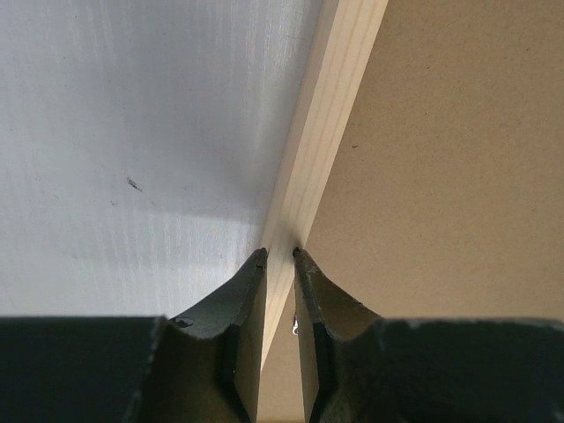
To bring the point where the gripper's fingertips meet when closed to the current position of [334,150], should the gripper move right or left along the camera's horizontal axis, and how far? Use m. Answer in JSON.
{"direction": "right", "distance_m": 0.022}

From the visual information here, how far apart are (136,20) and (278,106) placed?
0.182 ft

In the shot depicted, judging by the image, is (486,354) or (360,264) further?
(360,264)

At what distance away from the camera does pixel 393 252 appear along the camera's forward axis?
0.590ft

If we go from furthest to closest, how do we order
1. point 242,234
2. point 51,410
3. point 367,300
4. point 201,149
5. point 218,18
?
point 367,300
point 242,234
point 201,149
point 218,18
point 51,410

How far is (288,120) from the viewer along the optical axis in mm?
132

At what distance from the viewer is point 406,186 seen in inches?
5.81

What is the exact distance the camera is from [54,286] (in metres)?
0.166

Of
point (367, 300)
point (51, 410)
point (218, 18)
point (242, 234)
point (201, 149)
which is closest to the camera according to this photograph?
point (51, 410)

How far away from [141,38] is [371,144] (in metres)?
0.091

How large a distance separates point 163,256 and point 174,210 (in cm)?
2.8

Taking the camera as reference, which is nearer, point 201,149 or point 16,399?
point 16,399

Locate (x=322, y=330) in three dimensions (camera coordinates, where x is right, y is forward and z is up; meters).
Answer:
(0.008, 0.066, -0.020)

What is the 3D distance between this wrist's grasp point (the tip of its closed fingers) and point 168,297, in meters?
0.067

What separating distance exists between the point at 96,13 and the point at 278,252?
10.8cm

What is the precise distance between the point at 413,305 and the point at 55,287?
19.9 centimetres

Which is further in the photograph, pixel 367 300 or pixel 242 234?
pixel 367 300

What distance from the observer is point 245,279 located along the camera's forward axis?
0.338 feet

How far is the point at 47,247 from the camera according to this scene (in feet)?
0.500

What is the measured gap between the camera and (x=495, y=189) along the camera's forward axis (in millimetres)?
157

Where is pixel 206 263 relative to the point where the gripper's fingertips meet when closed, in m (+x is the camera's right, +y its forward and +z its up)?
(-0.034, 0.019, -0.001)

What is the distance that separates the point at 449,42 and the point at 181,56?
0.313 ft

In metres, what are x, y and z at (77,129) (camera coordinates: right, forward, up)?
(-0.075, 0.125, 0.037)

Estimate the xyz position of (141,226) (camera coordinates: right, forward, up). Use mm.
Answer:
(-62, 152, 0)

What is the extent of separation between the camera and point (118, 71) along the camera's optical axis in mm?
115

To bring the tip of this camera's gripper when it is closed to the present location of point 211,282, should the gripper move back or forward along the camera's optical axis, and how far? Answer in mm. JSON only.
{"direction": "forward", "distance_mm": 27}

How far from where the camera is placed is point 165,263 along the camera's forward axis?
0.542 feet
